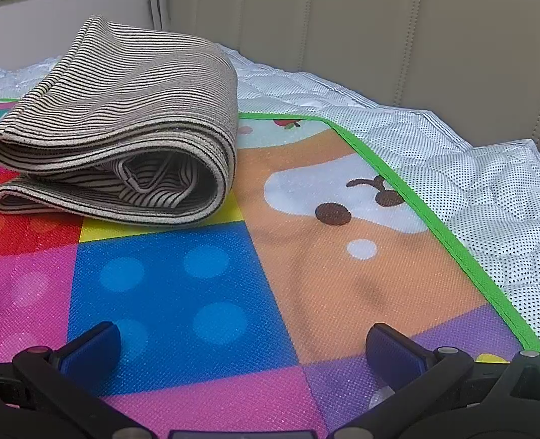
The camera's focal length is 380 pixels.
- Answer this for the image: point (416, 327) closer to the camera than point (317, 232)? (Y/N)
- Y
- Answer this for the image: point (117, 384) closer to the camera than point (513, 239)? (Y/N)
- Y
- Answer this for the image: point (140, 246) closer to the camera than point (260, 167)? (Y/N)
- Y
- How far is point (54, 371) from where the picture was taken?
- ~2.7 inches
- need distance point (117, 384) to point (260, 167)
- ~6.9 inches
